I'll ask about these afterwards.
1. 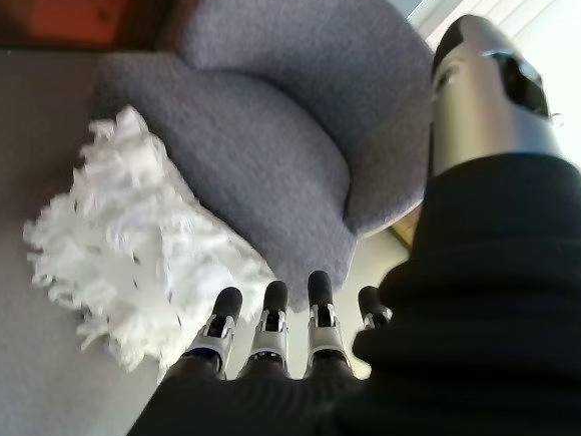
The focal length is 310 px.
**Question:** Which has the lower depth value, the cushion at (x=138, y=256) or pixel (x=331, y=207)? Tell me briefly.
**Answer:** The cushion at (x=138, y=256).

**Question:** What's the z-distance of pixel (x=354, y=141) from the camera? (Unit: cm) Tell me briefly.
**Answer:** Around 93.4 cm.

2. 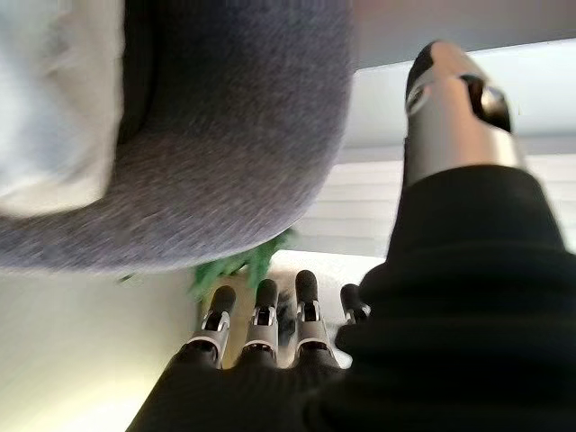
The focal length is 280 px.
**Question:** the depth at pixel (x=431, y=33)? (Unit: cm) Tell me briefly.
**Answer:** I'd say 48.7 cm.

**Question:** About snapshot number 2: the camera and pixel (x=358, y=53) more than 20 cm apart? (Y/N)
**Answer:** Y

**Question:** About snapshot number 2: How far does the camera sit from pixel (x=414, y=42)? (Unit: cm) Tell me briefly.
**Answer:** Its depth is about 49.4 cm.

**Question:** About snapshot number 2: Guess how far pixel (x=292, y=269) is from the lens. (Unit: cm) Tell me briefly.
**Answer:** I'd say 142.6 cm.

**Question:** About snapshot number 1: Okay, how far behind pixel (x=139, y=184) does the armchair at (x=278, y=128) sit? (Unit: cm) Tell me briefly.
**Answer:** Looks like 27.8 cm.

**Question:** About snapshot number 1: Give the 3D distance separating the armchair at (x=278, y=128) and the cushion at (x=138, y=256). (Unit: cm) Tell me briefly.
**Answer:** 43.6 cm

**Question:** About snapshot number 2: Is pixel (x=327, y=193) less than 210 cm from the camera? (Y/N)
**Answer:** Y

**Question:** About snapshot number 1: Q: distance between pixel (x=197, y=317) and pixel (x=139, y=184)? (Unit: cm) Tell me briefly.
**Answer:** Around 21.7 cm.

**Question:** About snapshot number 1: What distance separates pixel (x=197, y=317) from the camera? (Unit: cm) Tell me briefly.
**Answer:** The camera is 47.8 cm from pixel (x=197, y=317).

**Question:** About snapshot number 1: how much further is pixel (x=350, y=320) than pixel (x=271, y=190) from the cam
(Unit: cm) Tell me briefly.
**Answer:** Looks like 52.3 cm.

